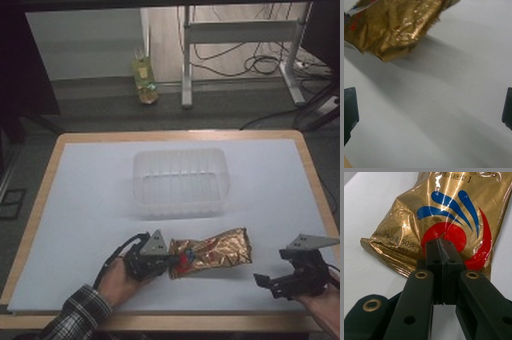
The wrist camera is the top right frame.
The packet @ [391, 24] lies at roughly 5.1 in from the camera.
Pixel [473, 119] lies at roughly 5.4 in from the camera.
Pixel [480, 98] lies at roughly 5.7 in from the camera.
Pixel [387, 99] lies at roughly 6.2 in from the camera.
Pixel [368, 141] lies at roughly 5.5 in from the camera.
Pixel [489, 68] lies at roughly 6.2 in from the camera.
